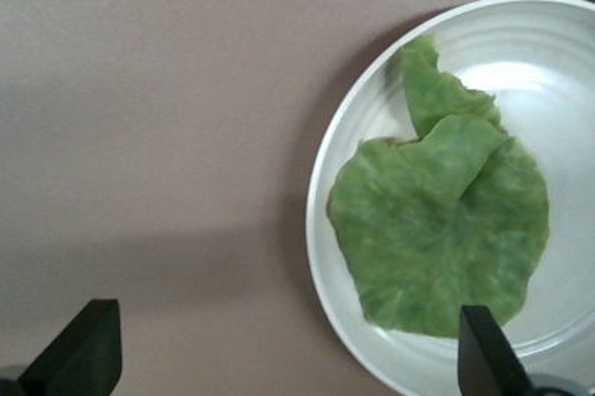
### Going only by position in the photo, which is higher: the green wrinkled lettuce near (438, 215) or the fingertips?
The green wrinkled lettuce near (438, 215).

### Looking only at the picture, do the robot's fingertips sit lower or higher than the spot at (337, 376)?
Higher.

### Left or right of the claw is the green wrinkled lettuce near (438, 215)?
Right.

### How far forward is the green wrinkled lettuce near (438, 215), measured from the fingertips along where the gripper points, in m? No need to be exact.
Around 0.10 metres.

